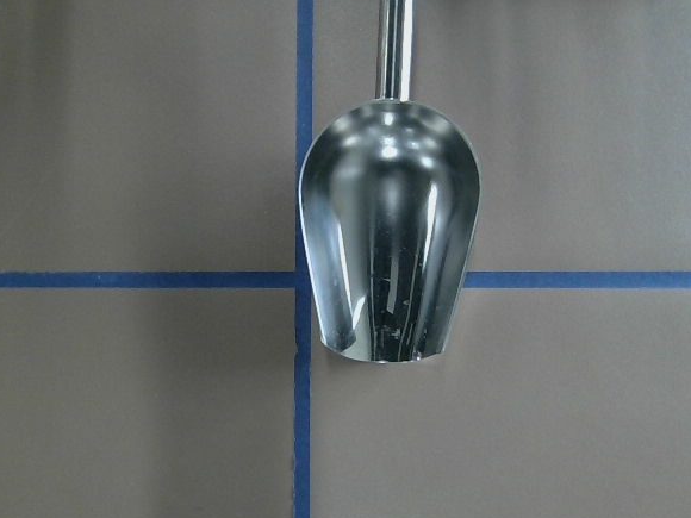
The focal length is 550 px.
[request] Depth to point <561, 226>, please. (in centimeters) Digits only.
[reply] 32.8
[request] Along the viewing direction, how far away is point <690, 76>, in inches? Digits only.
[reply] 12.9
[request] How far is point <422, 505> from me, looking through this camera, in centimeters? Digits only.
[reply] 32.5
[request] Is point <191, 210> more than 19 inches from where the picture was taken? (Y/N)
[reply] N
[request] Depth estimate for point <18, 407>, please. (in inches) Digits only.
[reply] 13.5
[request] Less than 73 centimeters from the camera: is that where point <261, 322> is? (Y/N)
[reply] Y
